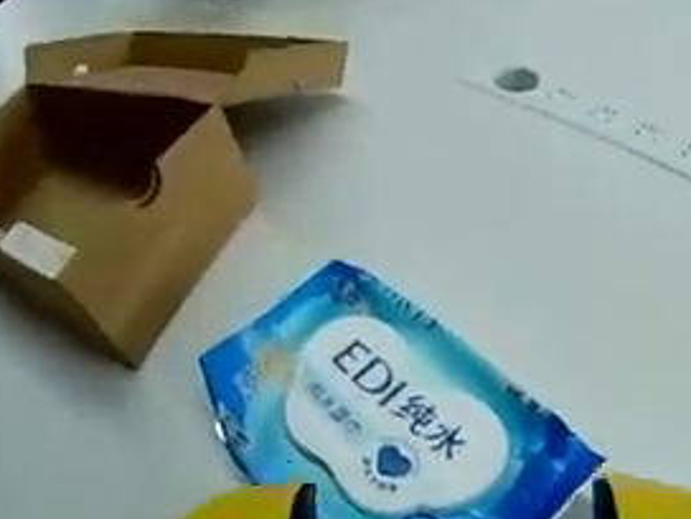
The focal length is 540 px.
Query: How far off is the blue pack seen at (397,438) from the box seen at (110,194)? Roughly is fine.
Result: 0.35 metres
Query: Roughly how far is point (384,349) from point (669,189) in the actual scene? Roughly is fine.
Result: 0.24 metres
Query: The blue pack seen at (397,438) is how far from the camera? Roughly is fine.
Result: 0.22 metres
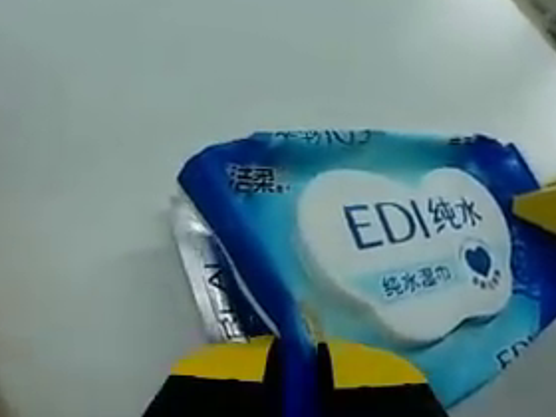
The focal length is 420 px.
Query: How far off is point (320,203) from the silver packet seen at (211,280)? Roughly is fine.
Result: 0.07 metres
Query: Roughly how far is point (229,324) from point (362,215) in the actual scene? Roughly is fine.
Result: 0.07 metres
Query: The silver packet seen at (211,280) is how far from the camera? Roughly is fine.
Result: 0.18 metres
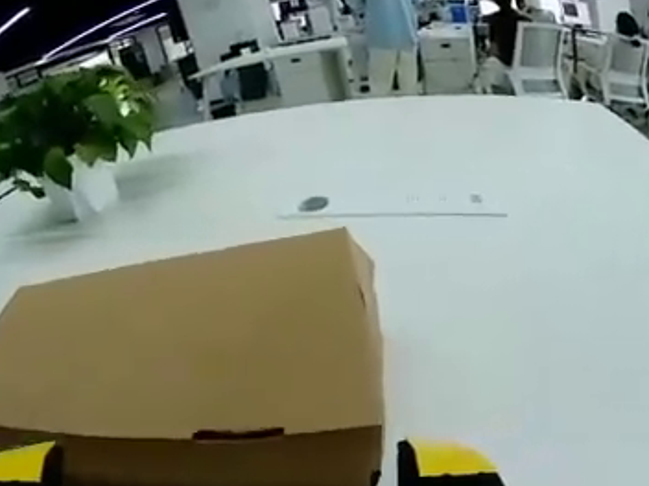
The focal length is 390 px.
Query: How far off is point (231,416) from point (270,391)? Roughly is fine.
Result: 0.02 metres
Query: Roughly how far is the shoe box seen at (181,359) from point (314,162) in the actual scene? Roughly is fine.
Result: 0.51 metres
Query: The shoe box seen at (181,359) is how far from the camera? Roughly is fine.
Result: 0.18 metres
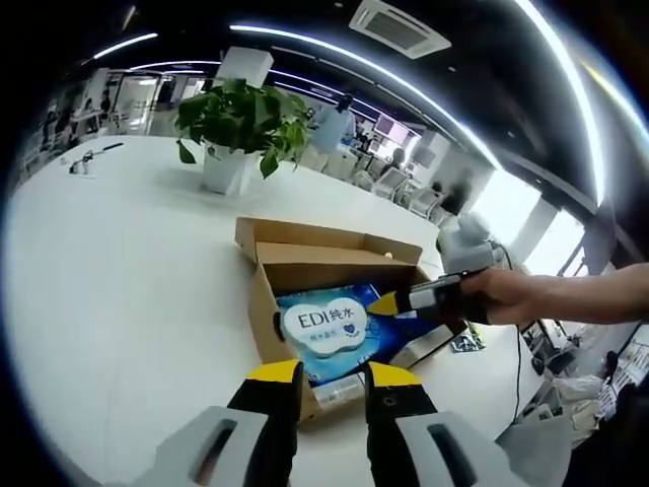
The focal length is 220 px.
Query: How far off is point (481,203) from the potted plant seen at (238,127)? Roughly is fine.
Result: 5.13 metres
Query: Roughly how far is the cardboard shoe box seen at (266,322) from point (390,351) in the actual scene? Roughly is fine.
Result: 0.17 metres
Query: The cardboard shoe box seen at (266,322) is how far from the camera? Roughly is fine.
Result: 0.20 metres
